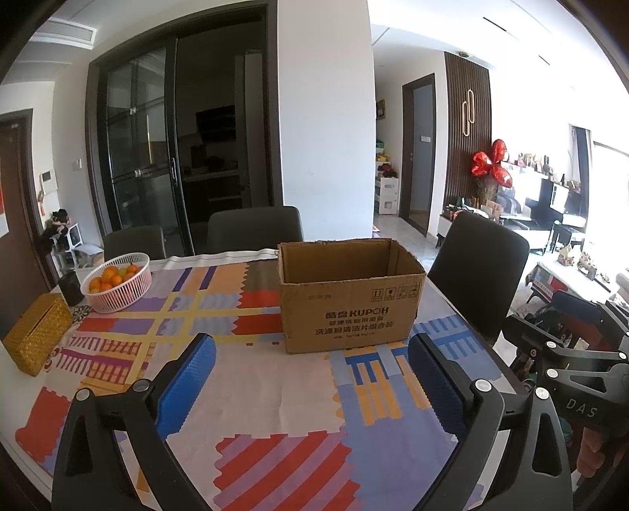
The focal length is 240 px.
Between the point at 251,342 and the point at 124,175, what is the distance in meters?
1.82

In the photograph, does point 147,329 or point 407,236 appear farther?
point 407,236

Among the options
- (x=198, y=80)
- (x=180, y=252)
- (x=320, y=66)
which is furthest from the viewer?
(x=198, y=80)

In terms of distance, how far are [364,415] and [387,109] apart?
431.7 cm

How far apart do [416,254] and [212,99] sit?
326.3 centimetres

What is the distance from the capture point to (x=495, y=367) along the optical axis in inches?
12.82

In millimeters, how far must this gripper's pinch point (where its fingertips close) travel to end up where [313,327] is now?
252

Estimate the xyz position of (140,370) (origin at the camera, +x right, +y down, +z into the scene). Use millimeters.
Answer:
(-327, 197, 344)

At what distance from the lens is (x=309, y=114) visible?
1.23 metres

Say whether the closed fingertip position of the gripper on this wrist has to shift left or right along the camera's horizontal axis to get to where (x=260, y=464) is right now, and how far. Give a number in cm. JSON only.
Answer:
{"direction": "left", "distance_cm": 6.6}

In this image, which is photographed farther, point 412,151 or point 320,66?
point 412,151

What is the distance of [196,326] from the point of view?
1.538ft

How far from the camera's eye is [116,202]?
1411mm

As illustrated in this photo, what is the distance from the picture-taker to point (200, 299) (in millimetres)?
558

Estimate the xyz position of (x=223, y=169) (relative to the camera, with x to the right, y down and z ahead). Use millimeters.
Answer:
(-1292, -1437, 3164)

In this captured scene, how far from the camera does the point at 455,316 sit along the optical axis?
46.6cm

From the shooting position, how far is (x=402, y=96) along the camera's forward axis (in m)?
2.72

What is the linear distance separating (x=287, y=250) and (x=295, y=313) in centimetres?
14.7

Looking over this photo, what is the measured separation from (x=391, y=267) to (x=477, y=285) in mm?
496

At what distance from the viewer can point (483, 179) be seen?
2069 millimetres

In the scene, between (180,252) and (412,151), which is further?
(412,151)

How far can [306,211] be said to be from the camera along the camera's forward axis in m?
1.52

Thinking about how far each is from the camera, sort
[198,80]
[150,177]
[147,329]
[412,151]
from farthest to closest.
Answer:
[412,151] > [198,80] > [150,177] > [147,329]

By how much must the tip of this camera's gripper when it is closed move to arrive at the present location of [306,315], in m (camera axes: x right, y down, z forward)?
(-0.007, 0.037, 0.230)

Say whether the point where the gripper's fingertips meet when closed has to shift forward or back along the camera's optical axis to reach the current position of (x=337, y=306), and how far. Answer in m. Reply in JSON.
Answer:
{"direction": "forward", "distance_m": 0.227}

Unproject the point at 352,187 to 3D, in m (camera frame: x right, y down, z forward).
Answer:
(0.266, -0.513, 1.481)

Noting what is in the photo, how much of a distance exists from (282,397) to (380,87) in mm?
4682
